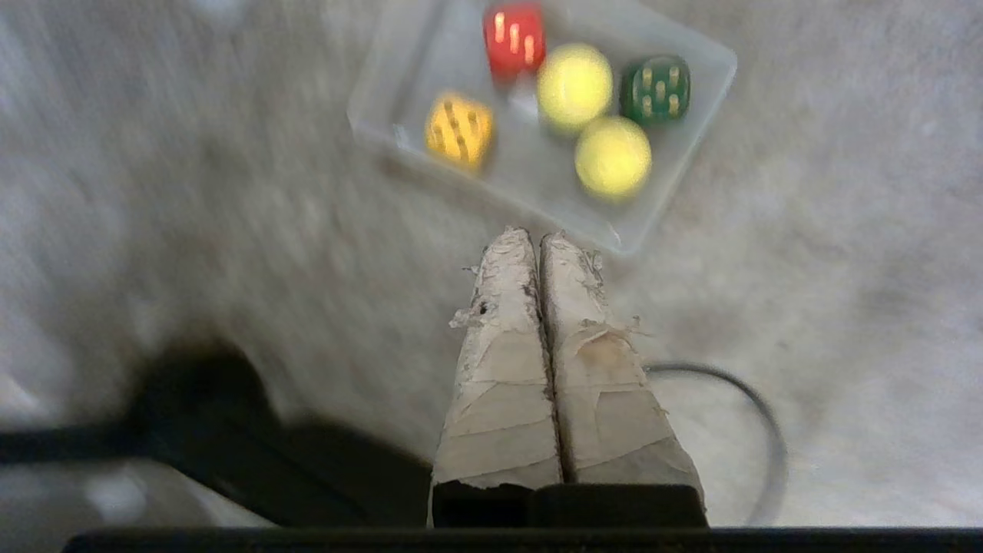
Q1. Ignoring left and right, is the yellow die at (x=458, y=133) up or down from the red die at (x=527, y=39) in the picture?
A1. down

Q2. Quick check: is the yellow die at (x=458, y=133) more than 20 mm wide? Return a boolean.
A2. True

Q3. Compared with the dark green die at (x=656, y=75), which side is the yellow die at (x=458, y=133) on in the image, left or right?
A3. left

